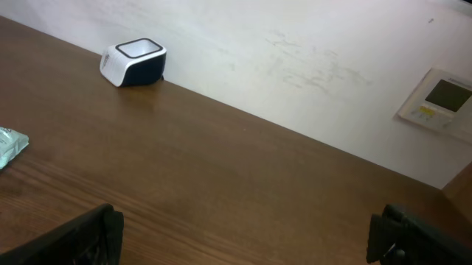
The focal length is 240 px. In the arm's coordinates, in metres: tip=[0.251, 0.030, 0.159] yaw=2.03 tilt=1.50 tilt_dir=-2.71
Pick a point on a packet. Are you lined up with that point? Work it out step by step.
Packet: at (13, 140)
Going straight down, the gripper lands: below the picture
Offset right in the picture ≈ -0.216 m
Offset up in the picture ≈ 0.160 m
Picture right, in the arm's axes = (cos(yaw), sin(yaw)) = (cos(2.03), sin(2.03)) = (-0.443, 0.896)
Picture up, in the arm's axes = (-sin(yaw), cos(yaw)) = (-0.896, -0.443)
Move = offset right · picture right + offset up · picture up = -0.216 · (-0.443, 0.896) + 0.160 · (-0.896, -0.443) = (-0.048, -0.264) m
New position = tip + move = (0.251, 0.030) + (-0.048, -0.264) = (0.203, -0.234) m
Distance to move = √((-0.048)² + (-0.264)²) = 0.268 m
Lined up (within 0.02 m)? 0.268 ≥ 0.02, so no
